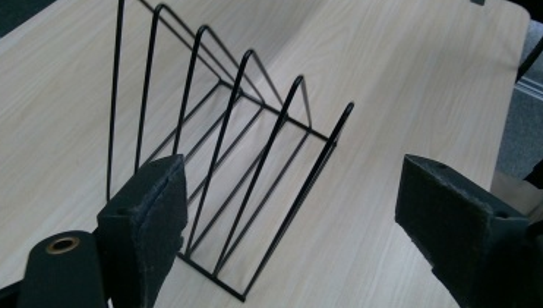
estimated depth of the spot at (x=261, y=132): 365 millimetres.
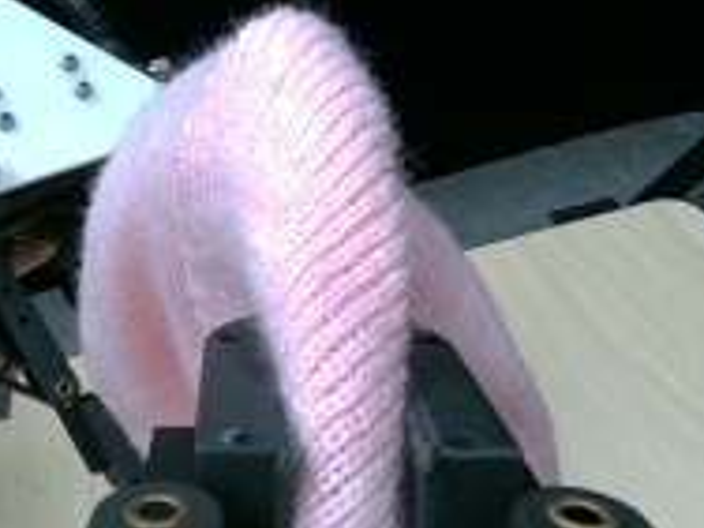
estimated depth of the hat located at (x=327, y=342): 83 millimetres.
